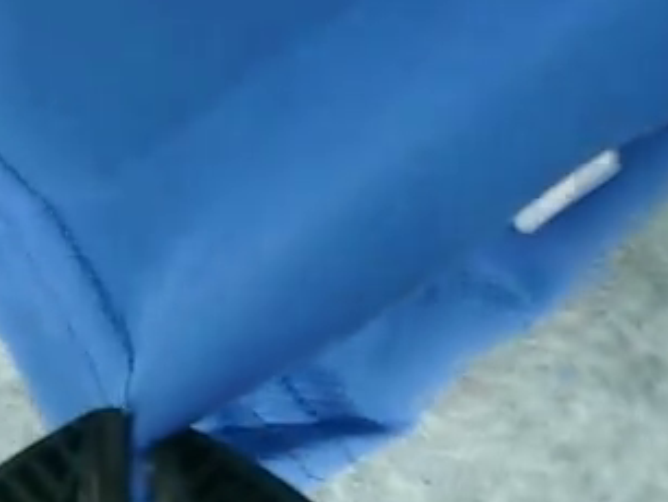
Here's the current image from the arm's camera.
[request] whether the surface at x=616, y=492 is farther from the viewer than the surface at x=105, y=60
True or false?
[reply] True
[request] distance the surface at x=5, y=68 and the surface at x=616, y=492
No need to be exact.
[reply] Roughly 0.13 m
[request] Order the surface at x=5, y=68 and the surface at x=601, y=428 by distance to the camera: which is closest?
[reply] The surface at x=5, y=68
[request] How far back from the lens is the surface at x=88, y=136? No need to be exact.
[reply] Roughly 0.15 m
